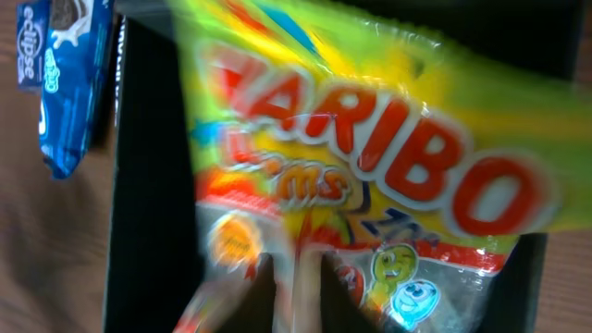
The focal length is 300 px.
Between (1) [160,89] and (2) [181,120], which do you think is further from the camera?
(2) [181,120]

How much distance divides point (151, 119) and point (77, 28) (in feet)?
0.39

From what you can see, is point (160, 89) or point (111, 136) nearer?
point (160, 89)

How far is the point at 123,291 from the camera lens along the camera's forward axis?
0.566ft

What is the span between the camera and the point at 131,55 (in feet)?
0.53

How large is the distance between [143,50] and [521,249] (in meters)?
0.20

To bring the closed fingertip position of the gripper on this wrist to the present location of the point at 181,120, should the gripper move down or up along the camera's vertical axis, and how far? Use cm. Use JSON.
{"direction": "up", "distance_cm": 6.5}

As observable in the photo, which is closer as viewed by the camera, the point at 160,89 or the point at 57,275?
the point at 160,89

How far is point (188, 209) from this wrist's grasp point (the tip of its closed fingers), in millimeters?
154

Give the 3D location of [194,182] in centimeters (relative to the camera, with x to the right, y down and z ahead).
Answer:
(-7.5, 1.4, 22.9)

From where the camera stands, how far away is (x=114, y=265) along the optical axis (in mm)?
165

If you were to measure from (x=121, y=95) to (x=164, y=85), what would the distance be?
3.2 cm

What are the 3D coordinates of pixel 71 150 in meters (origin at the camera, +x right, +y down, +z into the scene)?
(-0.175, -0.012, 0.236)

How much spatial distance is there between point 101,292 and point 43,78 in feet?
0.62

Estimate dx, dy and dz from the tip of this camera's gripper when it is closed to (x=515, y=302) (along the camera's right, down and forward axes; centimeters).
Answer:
(8.5, 1.7, 1.9)

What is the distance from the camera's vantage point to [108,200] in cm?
26.6

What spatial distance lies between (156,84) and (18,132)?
0.23m

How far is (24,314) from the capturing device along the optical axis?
0.30m

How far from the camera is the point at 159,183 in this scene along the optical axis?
0.19 m

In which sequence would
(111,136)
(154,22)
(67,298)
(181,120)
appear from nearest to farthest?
(154,22)
(181,120)
(111,136)
(67,298)

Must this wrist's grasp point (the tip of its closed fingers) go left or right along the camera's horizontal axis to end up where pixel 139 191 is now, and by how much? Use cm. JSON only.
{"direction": "left", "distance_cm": 9.1}

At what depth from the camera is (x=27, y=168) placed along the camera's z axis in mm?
298

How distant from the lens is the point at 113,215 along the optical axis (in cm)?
16.2

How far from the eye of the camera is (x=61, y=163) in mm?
234

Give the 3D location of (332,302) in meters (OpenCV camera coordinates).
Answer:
(0.009, 0.030, 0.066)

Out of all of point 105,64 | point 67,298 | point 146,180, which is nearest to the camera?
point 146,180

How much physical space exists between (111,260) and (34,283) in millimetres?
221
